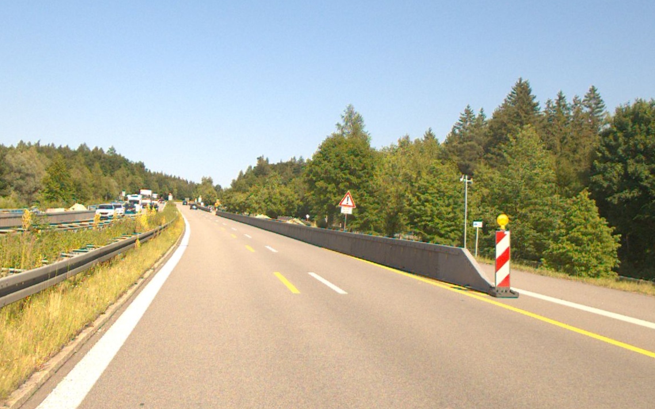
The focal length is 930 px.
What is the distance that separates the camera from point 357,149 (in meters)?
78.8

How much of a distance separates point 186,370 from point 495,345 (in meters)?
3.90

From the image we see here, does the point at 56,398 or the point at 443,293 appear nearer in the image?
the point at 56,398

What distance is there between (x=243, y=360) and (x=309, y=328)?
2887mm

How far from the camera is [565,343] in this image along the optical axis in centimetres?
1131

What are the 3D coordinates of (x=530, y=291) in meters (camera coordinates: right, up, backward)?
(4.01, -1.64, -18.82)

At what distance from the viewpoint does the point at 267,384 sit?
8.25m

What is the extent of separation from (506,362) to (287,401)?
3118 millimetres

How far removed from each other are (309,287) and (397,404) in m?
11.5

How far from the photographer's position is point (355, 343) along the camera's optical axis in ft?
36.1

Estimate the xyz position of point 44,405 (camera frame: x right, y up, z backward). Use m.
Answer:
(-2.21, -1.50, -7.10)

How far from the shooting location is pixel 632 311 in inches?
598

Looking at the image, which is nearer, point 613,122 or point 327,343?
point 327,343

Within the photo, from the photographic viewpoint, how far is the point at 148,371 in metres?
8.84

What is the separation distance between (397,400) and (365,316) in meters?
6.08

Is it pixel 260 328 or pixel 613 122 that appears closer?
pixel 260 328

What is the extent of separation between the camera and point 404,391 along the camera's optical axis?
819 cm

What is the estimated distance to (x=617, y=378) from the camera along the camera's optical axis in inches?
353

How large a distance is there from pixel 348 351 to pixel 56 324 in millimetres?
3220

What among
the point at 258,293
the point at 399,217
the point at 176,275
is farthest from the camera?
the point at 399,217

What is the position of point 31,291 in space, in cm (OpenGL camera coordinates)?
(-346, -97, -1066)

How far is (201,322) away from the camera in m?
12.8

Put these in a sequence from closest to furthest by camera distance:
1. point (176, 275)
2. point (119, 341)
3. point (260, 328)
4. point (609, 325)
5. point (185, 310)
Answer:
point (119, 341) → point (260, 328) → point (609, 325) → point (185, 310) → point (176, 275)
